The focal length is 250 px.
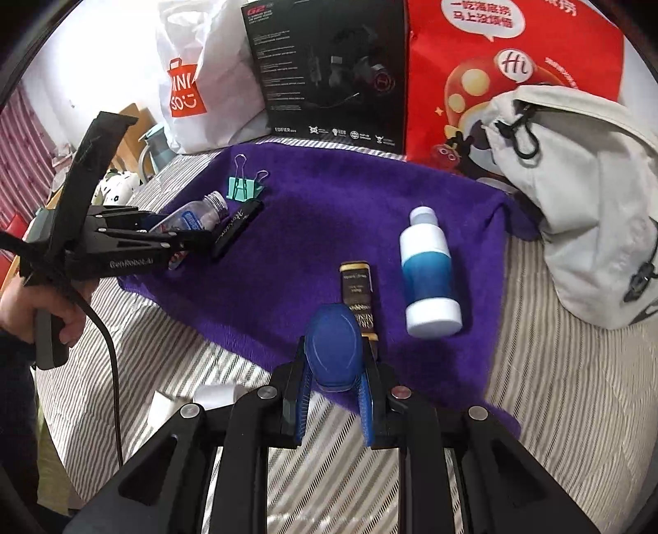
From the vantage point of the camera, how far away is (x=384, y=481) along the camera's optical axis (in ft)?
0.394

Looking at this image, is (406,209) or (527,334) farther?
(406,209)

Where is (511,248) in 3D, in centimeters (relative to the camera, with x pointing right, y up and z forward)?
(17.1, 3.0, 20.0)

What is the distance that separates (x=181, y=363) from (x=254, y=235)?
5.38 inches

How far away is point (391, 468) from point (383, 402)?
0.323 feet

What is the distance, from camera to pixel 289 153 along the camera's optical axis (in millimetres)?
261

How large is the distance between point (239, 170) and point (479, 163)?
287 mm

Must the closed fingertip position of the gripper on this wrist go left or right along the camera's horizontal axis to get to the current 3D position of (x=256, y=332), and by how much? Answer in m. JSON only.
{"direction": "left", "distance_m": 0.060}

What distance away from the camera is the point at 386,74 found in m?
0.205

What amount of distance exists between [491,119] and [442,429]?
233 mm

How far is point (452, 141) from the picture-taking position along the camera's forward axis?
21.9 centimetres

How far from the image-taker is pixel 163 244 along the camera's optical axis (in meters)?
0.151

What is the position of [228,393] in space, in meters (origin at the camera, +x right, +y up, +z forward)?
(-0.064, -0.069, 0.132)

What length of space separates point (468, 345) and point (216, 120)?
0.420 metres

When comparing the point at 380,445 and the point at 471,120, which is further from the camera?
the point at 471,120

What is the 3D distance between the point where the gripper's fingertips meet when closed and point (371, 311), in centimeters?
4.9

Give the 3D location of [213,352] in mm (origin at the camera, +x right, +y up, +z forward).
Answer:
(-97, -58, 181)

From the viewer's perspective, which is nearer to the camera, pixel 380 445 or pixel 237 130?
pixel 380 445

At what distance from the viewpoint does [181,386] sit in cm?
16.7

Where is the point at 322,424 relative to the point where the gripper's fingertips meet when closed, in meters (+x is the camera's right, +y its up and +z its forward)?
(-0.009, -0.058, 0.017)

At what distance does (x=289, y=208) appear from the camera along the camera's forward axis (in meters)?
0.248

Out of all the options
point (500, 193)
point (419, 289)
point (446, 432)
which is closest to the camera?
point (446, 432)

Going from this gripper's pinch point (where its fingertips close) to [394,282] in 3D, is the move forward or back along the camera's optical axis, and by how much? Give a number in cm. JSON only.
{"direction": "forward", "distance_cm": 6.1}

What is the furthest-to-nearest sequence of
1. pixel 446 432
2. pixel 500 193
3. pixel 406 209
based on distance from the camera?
pixel 406 209, pixel 500 193, pixel 446 432

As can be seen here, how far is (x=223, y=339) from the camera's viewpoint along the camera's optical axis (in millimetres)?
148

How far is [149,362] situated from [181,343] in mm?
44

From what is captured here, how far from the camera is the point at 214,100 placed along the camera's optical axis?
0.871 ft
